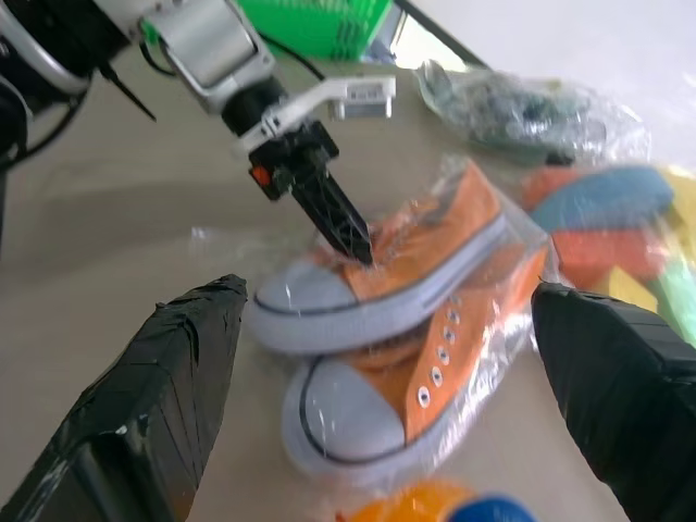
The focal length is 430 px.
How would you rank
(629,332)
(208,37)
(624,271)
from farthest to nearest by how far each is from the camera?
(624,271) → (208,37) → (629,332)

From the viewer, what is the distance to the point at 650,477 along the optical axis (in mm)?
64

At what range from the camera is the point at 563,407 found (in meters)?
0.087

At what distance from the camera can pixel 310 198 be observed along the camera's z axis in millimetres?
264

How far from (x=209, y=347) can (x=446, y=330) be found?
201mm

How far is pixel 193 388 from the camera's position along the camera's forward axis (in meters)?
0.071

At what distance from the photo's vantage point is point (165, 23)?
0.221 meters

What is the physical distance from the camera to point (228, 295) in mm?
93

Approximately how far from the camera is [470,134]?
0.538 m

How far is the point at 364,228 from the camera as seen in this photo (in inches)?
10.88

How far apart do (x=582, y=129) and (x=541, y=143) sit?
47 millimetres

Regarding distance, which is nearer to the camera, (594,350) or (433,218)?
(594,350)

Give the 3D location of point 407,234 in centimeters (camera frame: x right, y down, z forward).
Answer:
(4.3, -1.9, 29.4)

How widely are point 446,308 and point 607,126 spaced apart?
404 mm

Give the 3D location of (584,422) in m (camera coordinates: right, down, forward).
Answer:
(0.044, 0.029, 0.079)

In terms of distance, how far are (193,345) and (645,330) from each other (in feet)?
0.245

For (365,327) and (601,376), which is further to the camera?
(365,327)

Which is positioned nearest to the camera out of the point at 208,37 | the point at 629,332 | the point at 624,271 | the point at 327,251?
the point at 629,332

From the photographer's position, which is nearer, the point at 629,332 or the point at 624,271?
the point at 629,332

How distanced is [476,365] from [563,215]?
23.4 cm

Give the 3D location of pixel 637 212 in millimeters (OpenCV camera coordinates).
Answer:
(267, -46, 387)

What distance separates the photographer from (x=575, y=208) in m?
0.414

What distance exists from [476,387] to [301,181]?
16.7cm
